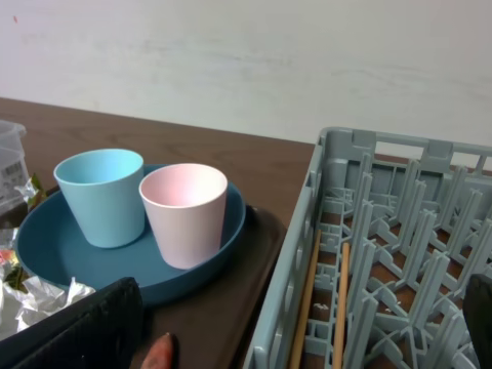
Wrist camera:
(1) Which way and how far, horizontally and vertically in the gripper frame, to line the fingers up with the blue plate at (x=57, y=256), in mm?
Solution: 219 mm left and 116 mm down.
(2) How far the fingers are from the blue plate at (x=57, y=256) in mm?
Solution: About 303 mm.
